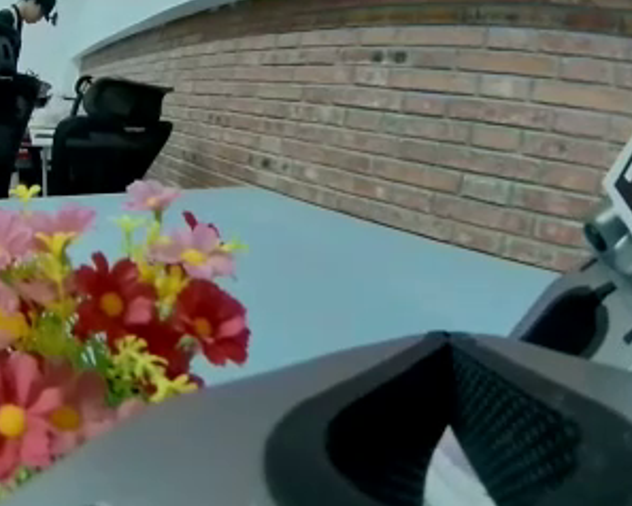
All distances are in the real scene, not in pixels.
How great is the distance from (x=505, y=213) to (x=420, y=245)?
0.682 feet

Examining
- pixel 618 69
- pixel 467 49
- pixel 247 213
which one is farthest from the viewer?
pixel 247 213

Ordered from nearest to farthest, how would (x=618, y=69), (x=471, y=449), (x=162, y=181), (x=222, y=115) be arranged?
(x=471, y=449)
(x=618, y=69)
(x=222, y=115)
(x=162, y=181)

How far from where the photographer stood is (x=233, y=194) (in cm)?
102.2

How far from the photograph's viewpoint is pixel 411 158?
739mm

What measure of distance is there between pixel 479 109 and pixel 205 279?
686 mm

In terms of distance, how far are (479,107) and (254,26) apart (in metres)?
0.94

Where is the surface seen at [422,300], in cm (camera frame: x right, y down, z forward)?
(15.3, 7.6, 47.1)

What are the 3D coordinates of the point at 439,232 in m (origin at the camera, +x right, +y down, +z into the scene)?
(0.287, -0.041, 0.730)

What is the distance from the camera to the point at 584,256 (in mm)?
510

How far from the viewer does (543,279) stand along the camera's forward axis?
1.730ft

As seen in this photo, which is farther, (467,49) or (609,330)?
(467,49)

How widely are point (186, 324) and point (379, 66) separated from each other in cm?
82.7

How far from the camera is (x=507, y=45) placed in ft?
1.68

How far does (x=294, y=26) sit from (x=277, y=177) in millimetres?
504

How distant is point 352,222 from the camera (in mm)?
857

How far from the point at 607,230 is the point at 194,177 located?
1559mm

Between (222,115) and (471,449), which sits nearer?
(471,449)

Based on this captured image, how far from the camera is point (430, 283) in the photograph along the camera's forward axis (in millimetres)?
526

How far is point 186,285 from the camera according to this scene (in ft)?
0.41

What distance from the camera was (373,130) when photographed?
799 mm

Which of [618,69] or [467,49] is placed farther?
[467,49]

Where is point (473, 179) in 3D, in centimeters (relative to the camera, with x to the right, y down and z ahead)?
(34.2, -15.8, 64.2)
